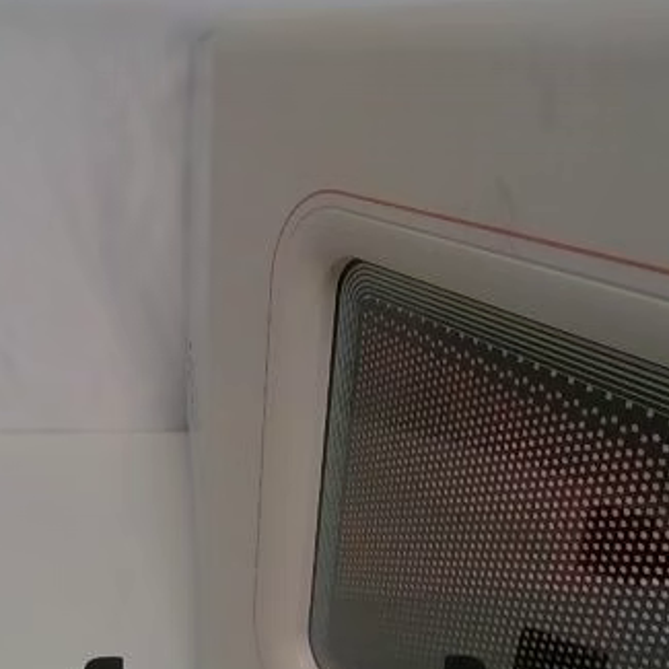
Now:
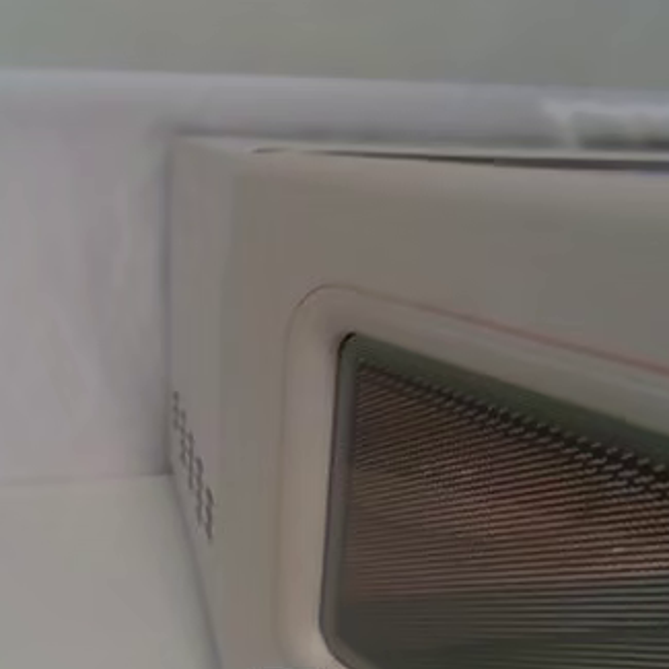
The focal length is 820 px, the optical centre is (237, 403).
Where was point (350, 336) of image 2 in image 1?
[353, 264]
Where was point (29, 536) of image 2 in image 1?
[21, 493]
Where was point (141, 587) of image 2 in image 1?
[134, 559]
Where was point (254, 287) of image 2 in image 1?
[235, 199]
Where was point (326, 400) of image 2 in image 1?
[321, 350]
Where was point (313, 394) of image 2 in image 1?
[306, 342]
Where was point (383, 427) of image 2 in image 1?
[390, 388]
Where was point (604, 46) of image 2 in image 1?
out of view
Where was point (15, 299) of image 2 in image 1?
[16, 229]
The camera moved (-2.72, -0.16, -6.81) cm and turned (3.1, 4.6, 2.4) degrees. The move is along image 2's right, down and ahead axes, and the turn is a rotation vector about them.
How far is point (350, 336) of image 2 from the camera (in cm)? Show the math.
Match in image 1: (353, 264)
Lens distortion: small
With the camera's turn undone = (353, 264) rotated by (-3.1, -4.6, -2.4) degrees = (281, 307)
Parallax in x = 281 - 350 = -69 px
Pixels from centre = 281 - 237 = 44 px
Depth = (focal length * move right - pixels from centre * move ahead) / parallax = (820 * (-2.72) - 44 * (-6.81)) / (-69) = (-2230.4 - (-299.64)) / (-69) = -1930.76 / (-69) = 28.0 cm
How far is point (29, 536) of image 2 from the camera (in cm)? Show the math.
Match in image 1: (21, 493)
Lens distortion: small
With the camera's turn undone = (21, 493) rotated by (-3.1, -4.6, -2.4) degrees = (-48, 552)
Parallax in x = -48 - 29 = -77 px
Pixels from centre = -48 - 237 = -285 px
Depth = (focal length * move right - pixels from centre * move ahead) / parallax = (820 * (-2.72) - (-285) * (-6.81)) / (-77) = (-2230.4 - 1940.85) / (-77) = -4171.25 / (-77) = 54.2 cm
